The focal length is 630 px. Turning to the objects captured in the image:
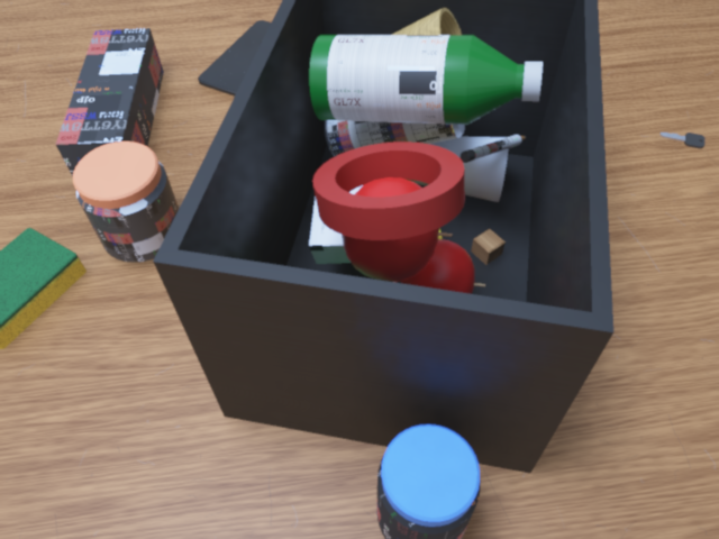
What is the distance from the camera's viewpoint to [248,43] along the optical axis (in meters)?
0.86

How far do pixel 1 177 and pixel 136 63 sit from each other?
20.3cm

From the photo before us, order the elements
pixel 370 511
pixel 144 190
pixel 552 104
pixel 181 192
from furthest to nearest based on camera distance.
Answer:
1. pixel 181 192
2. pixel 552 104
3. pixel 144 190
4. pixel 370 511

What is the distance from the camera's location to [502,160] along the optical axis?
63.3 centimetres

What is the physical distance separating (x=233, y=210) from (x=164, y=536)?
257mm

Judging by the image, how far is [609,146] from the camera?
29.03 inches

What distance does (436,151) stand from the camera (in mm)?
470

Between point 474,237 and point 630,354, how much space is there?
0.19 meters

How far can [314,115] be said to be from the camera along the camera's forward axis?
658 millimetres

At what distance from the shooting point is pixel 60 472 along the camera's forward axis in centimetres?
51.7

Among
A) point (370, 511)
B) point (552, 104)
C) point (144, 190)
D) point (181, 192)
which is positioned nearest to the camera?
point (370, 511)

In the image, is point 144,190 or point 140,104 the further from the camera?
point 140,104

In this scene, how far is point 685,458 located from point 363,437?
26.4 centimetres

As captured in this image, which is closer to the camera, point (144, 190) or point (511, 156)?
point (144, 190)

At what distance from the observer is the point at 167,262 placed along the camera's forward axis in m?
0.37

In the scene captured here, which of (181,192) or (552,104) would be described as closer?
(552,104)

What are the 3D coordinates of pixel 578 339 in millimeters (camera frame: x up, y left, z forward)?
(-38, -120, 346)

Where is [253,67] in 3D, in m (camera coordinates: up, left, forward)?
(0.153, 0.080, 0.477)

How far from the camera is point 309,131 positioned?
64.9cm

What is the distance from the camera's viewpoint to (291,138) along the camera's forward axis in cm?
58.5

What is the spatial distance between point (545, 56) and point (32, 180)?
576mm

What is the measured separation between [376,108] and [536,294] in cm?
21.0

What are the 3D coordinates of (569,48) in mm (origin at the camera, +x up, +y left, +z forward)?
(200, -190, 572)
